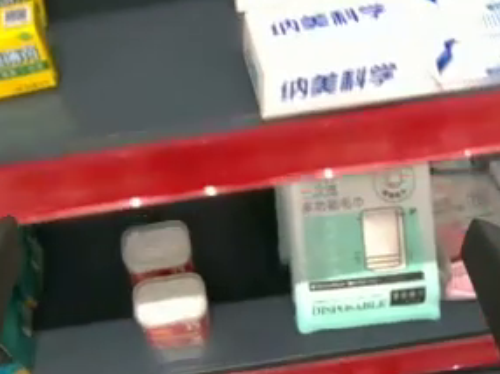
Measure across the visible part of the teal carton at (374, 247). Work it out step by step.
Actual size ≈ 17.2 cm
Edge pixels: (291, 256), (433, 241)
Size in the image = sqrt((433 - 291)^2 + (256 - 241)^2) = 143 px
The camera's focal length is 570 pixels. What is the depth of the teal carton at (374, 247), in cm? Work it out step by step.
Distance = focal length * actual size / size in the image = 570 * 17.2 / 143 = 68.6 cm
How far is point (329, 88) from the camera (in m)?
0.337
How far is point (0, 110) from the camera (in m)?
0.376
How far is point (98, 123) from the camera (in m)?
0.360
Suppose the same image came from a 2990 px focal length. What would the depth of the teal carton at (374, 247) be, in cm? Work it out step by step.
Distance = focal length * actual size / size in the image = 2990 * 17.2 / 143 = 359.6 cm
